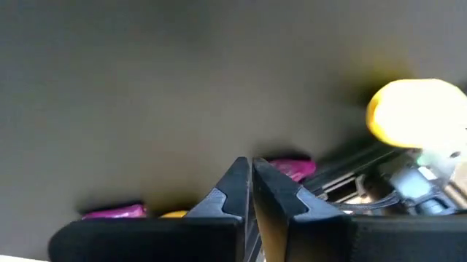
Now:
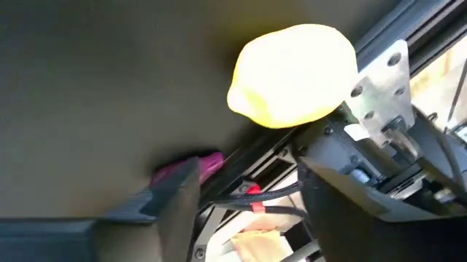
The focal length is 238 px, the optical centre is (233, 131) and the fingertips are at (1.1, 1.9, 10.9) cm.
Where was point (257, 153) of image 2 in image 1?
[341, 171]
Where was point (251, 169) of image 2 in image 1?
[330, 183]
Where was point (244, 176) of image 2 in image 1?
[322, 188]
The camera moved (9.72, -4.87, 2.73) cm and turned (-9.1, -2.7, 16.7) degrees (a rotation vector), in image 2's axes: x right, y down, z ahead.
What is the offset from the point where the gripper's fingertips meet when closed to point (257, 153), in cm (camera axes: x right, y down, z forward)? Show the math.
Same point in image 1: (341, 171)
Lens distortion: small
With the camera's turn undone = (341, 171) rotated by (9.1, 2.7, -16.7) degrees = (356, 99)
Shift in x = 356 - 257 = 99 px
Pixels from centre = 356 - 233 = 123 px
Depth = (focal length · move right - pixels from centre · move ahead) / shift = (238 · 9.72 - 123 · 2.73) / 99 = (2313.36 - 335.79) / 99 = 1977.57 / 99 = 20.0 cm
Right of the camera = (x - centre x) · depth / focal length = (257 - 233) · 20.0 / 238 = 2.0 cm
Down from the camera = (y - centre y) · depth / focal length = (153 - 131) · 20.0 / 238 = 1.8 cm
From the fingertips = (right, down, depth) - fingertips = (2.0, 1.8, 20.0) - (1.1, 1.9, 10.9) = (0.9, -0.1, 9.1) cm
Between the fingers? no
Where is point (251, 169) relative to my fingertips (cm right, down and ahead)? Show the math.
Same point in image 1: (330, 183)
Lens distortion: small
With the camera's turn undone = (330, 183) rotated by (9.1, 2.7, -16.7) degrees = (347, 114)
Shift in x = 347 - 251 = 96 px
Pixels from centre = 347 - 233 = 114 px
Depth = (focal length · move right - pixels from centre · move ahead) / shift = (238 · 9.72 - 114 · 2.73) / 96 = (2313.36 - 311.22) / 96 = 2002.14 / 96 = 20.9 cm
Right of the camera = (x - centre x) · depth / focal length = (251 - 233) · 20.9 / 238 = 1.6 cm
Down from the camera = (y - centre y) · depth / focal length = (169 - 131) · 20.9 / 238 = 3.3 cm
From the fingertips = (right, down, depth) - fingertips = (1.6, 3.3, 20.9) - (1.1, 1.9, 10.9) = (0.5, 1.4, 10.0) cm
Between the fingers? no
